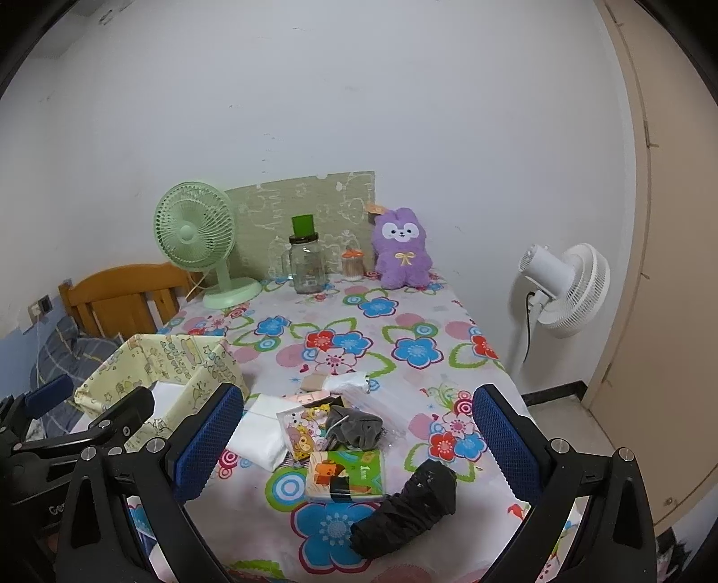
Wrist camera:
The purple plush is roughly 123mm across.
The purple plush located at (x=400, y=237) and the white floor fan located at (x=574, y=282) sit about 495mm from each other.
